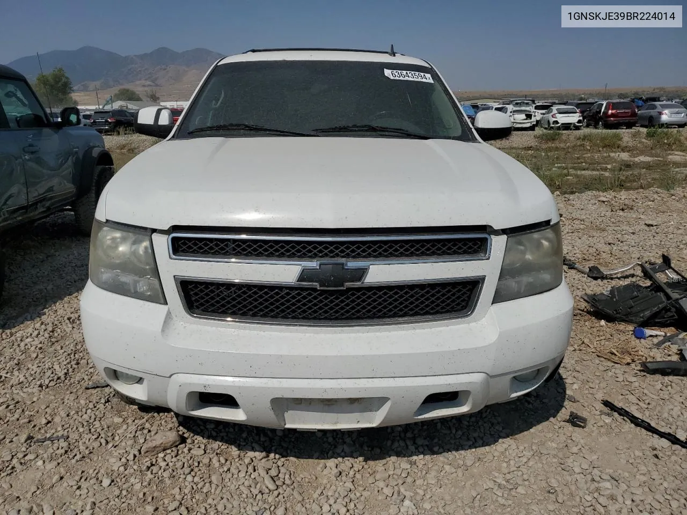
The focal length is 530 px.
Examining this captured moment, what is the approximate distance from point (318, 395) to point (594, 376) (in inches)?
77.7

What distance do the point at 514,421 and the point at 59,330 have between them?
304cm

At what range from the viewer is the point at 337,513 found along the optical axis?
6.94 ft

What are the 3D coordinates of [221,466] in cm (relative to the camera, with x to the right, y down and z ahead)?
(-54, 93, 235)

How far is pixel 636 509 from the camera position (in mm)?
2086

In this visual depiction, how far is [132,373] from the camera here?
2.03m

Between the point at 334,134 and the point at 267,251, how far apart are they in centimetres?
122

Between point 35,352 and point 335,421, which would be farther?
point 35,352

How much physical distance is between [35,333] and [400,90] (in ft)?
9.69

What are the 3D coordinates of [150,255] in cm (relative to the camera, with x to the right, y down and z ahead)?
(-73, -1, 202)

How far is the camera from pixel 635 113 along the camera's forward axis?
27172 millimetres

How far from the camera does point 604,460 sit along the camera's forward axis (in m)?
2.38

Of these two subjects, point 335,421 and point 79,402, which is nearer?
point 335,421

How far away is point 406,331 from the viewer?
2.00 metres

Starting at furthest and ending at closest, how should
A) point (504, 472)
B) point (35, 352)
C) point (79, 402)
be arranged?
point (35, 352) → point (79, 402) → point (504, 472)

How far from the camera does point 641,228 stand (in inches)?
252

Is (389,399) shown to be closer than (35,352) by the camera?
Yes

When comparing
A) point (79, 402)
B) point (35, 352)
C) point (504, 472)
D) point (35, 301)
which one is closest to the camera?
point (504, 472)

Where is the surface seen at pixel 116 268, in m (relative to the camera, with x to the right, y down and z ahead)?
(-0.90, 0.04, 2.10)

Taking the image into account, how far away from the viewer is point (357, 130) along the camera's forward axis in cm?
299

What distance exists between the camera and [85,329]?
2.13 m

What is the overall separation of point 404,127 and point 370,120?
0.20m

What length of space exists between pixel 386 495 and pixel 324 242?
1112mm
